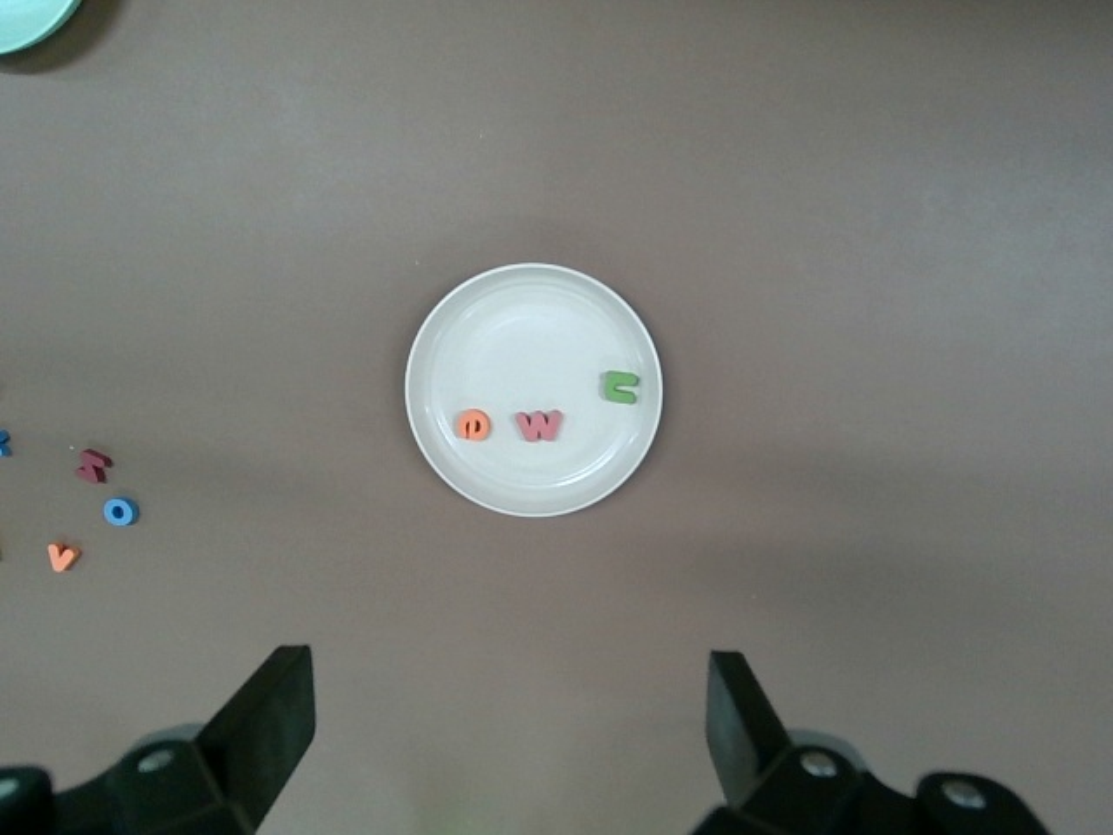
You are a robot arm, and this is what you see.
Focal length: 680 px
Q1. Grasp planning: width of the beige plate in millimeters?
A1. 199 mm

